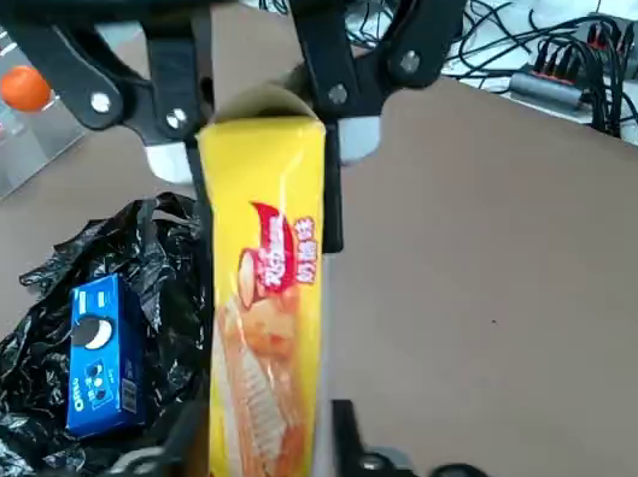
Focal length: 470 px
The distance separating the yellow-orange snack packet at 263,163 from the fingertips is 90 mm.
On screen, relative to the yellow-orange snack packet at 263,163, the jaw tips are lower.
